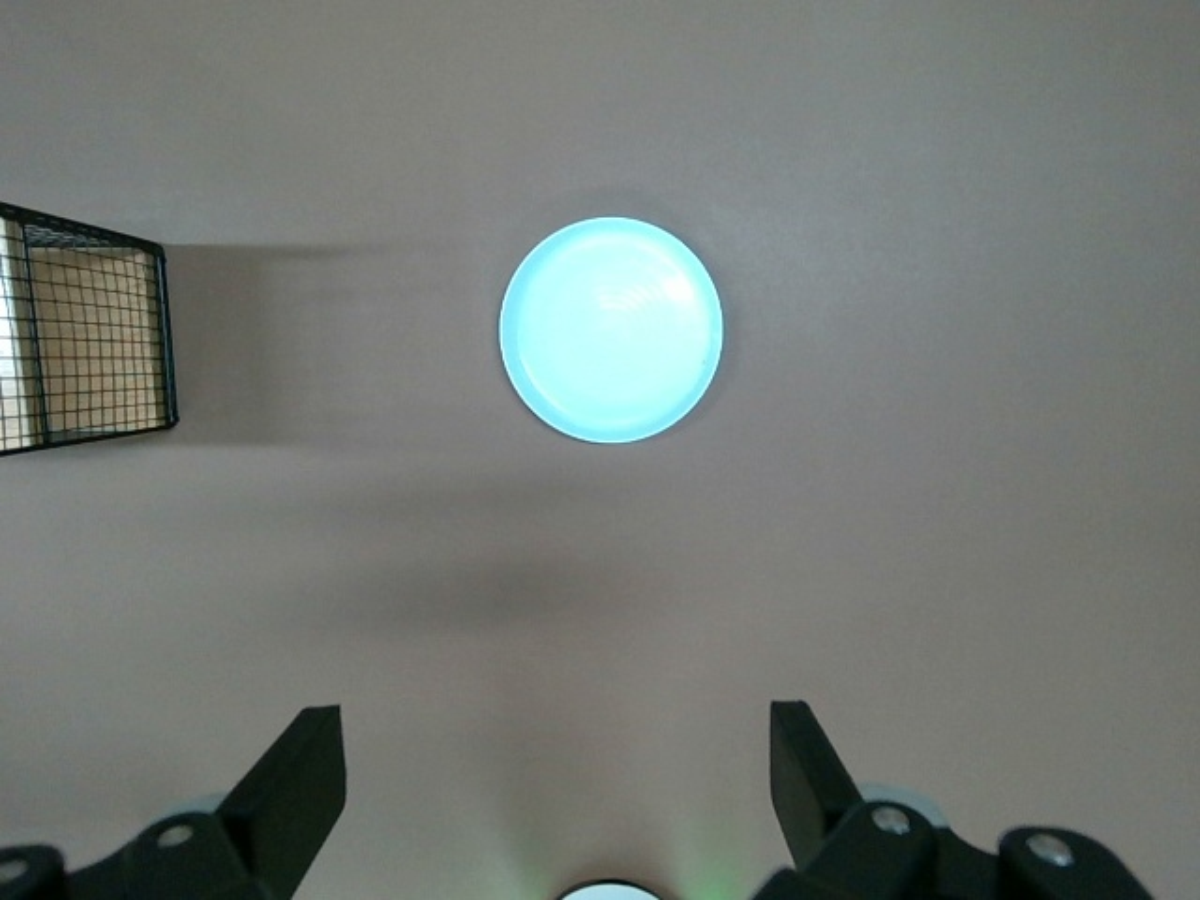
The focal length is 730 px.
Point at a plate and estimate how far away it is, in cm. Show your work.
Location: (610, 314)
Opposite edges: (499, 330), (722, 330)
Size in pixels = 722 - 499 = 223 px
Real size: about 18.7 cm
Depth = focal length * real size / size in pixels = 730 * 18.7 / 223 = 61.2 cm
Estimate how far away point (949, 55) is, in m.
0.58
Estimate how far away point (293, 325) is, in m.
0.62
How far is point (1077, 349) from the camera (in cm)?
61.0
